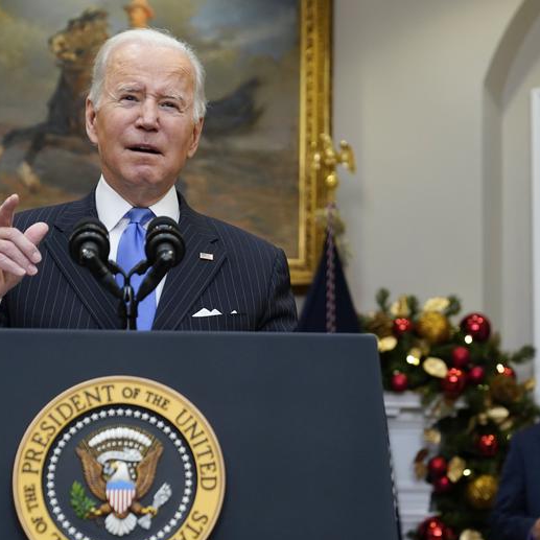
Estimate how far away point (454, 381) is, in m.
6.188
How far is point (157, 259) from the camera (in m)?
1.851
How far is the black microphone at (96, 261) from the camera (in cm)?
185.9
